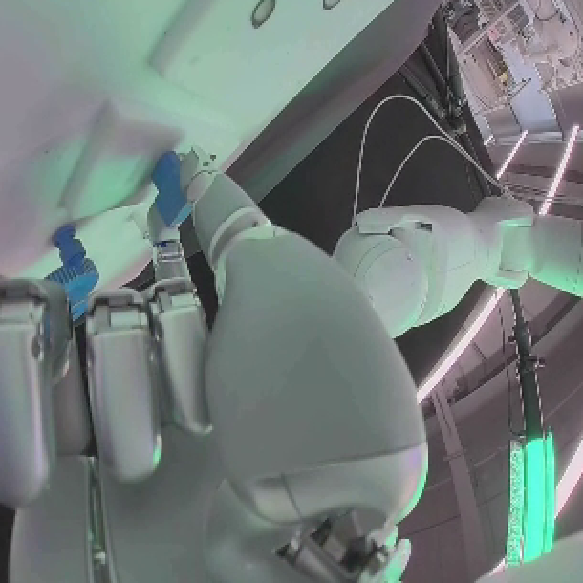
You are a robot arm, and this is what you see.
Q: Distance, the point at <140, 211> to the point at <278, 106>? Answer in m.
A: The distance from the point at <140, 211> to the point at <278, 106> is 0.128 m.
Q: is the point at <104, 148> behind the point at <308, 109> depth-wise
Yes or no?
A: no
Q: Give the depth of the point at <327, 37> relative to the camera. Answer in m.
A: In this image, the depth of the point at <327, 37> is roughly 0.139 m.
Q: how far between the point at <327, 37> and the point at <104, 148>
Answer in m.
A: The estimated distance from the point at <104, 148> to the point at <327, 37> is 0.150 m.
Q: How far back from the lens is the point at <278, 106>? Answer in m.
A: Relative to the camera, the point at <278, 106> sits at a depth of 0.188 m.
